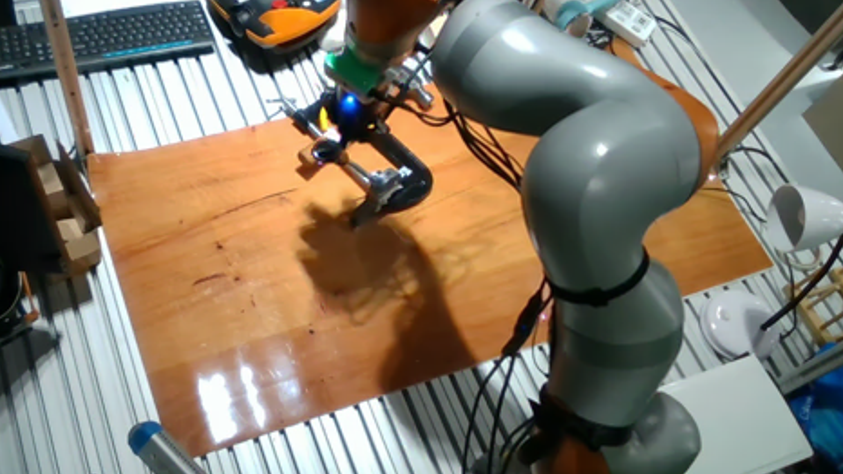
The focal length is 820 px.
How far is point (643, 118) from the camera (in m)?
0.796
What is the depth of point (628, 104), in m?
0.808
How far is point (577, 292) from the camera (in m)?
0.855
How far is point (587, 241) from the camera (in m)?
0.794
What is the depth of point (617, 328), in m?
0.867
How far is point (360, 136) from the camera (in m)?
1.331
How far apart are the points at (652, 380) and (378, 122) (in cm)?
58.7
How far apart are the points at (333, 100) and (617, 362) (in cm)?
63.9
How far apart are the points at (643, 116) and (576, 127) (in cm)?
6.4
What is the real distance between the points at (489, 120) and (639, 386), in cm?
33.6
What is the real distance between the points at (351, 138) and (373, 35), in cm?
28.3
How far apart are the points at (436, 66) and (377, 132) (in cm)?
35.3
